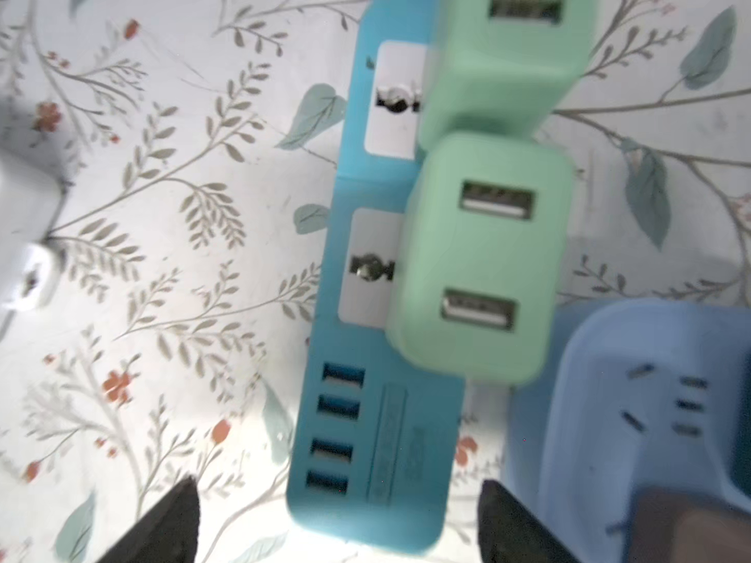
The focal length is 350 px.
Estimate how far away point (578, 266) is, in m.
0.13
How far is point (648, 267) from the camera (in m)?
0.13
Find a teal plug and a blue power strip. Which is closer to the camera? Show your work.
Teal plug: at (489, 202), depth ~ 6.1 cm
Blue power strip: at (379, 410), depth ~ 10.6 cm
Comparison: 6.1 < 10.6
Closer: teal plug
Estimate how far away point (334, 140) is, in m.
0.14
